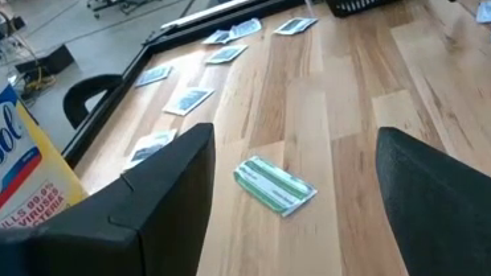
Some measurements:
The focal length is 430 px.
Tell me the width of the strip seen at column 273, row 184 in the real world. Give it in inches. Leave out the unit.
1.4
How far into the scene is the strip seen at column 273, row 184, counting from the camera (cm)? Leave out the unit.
36.7
